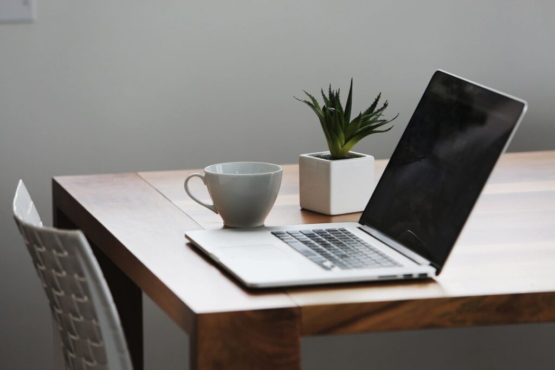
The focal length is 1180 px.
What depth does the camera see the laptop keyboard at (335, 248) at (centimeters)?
131.4 cm

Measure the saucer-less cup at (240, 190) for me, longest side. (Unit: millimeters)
114 mm

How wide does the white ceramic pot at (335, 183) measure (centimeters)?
8.2 cm

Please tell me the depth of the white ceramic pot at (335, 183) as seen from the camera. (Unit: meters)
1.512 m

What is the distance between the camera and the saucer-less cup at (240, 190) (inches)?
56.3 in

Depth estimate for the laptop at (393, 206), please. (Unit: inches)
55.0 in

